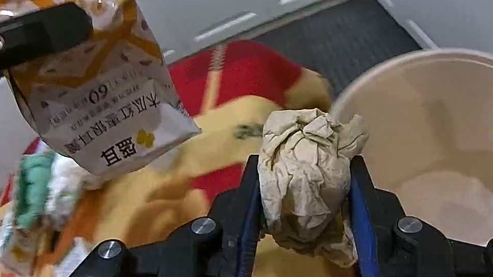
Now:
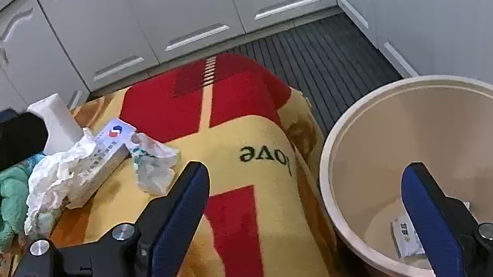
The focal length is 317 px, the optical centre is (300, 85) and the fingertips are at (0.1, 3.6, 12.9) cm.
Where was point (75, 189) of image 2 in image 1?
[93, 171]
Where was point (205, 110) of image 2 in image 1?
[209, 93]
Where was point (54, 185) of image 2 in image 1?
[74, 168]
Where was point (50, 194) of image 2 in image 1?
[71, 177]
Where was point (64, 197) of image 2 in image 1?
[84, 180]
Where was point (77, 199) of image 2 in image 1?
[95, 181]
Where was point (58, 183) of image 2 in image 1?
[77, 167]
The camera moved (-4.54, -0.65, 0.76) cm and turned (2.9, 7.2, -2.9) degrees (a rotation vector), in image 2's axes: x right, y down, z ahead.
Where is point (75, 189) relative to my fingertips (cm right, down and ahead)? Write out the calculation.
In image 1: (93, 171)
Lens distortion: large, but it has little effect on this depth
With the camera's turn undone = (93, 171) rotated by (-2.9, -7.2, 2.9) degrees = (22, 185)
Parallax in x = 22 - 75 = -53 px
Pixels from centre = 22 - 300 = -278 px
Depth = (focal length * move right - pixels from centre * move ahead) / parallax = (317 * (-4.54) - (-278) * 0.76) / (-53) = (-1439.18 - (-211.28)) / (-53) = -1227.9 / (-53) = 23.2 cm
Right of the camera ~ -21.3 cm
Down from the camera ~ 9.8 cm
From the fingertips = (right, down, depth) - fingertips = (-21.3, 9.8, 23.2) - (0.1, 3.6, 12.9) = (-21.4, 6.2, 10.3) cm
Between the fingers? no
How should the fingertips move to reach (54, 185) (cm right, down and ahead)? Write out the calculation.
In image 1: (74, 168)
Lens distortion: large, but it has little effect on this depth
With the camera's turn undone = (74, 168) rotated by (-2.9, -7.2, 2.9) degrees = (-2, 181)
Parallax in x = -2 - 54 = -56 px
Pixels from centre = -2 - 300 = -302 px
Depth = (focal length * move right - pixels from centre * move ahead) / parallax = (317 * (-4.54) - (-302) * 0.76) / (-56) = (-1439.18 - (-229.52)) / (-56) = -1209.66 / (-56) = 21.6 cm
Right of the camera ~ -22.7 cm
Down from the camera ~ 9.2 cm
From the fingertips = (right, down, depth) - fingertips = (-22.7, 9.2, 21.6) - (0.1, 3.6, 12.9) = (-22.8, 5.6, 8.7) cm
Between the fingers? no
